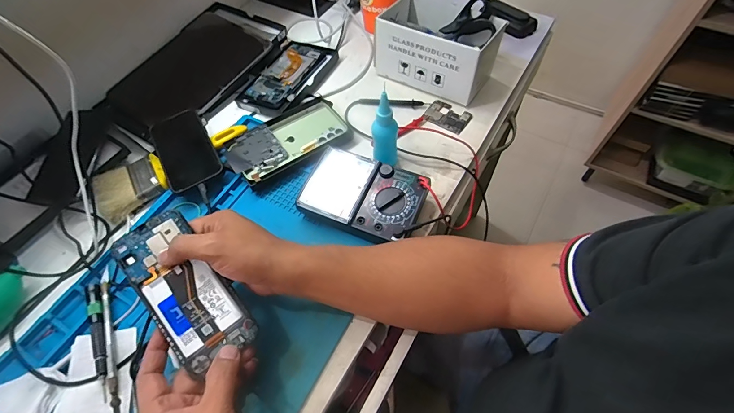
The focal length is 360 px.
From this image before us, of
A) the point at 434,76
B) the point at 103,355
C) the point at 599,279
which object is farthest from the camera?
the point at 434,76

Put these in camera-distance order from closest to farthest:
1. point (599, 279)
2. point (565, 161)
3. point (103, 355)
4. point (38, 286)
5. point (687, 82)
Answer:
point (599, 279) → point (103, 355) → point (38, 286) → point (687, 82) → point (565, 161)

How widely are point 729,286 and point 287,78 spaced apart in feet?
1.963

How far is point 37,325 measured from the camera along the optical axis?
1.367 ft

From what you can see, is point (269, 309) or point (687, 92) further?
point (687, 92)

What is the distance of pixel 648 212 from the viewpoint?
1.289m

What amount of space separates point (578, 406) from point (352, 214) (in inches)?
11.05

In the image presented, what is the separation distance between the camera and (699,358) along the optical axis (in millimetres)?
200

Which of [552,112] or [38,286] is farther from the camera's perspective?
[552,112]

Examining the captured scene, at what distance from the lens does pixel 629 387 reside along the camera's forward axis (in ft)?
0.749

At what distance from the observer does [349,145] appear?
0.553 m

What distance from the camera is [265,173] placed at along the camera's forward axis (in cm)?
50.1

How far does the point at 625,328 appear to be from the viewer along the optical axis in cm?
24.4

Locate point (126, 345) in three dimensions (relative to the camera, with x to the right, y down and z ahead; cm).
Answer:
(-26.7, 15.5, 39.7)

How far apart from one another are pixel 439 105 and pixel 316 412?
464mm

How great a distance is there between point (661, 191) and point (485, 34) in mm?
1062

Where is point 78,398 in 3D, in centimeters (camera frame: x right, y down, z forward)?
(-30.1, 20.0, 37.3)

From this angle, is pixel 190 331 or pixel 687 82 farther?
pixel 687 82

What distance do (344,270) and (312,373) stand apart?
12.4 cm

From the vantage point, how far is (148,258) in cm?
35.6

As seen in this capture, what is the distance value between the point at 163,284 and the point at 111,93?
0.455 meters

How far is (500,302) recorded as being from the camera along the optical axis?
365mm

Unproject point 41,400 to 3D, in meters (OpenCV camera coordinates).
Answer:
(-0.338, 0.202, 0.372)
